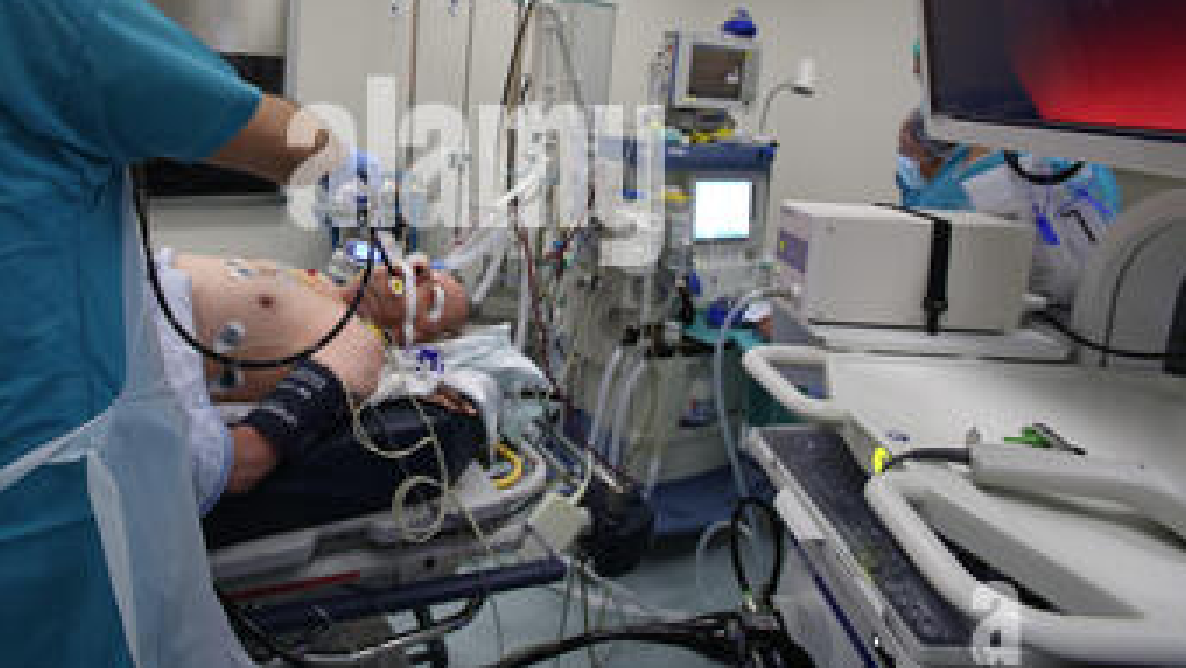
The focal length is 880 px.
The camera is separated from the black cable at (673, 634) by 1.4 m.
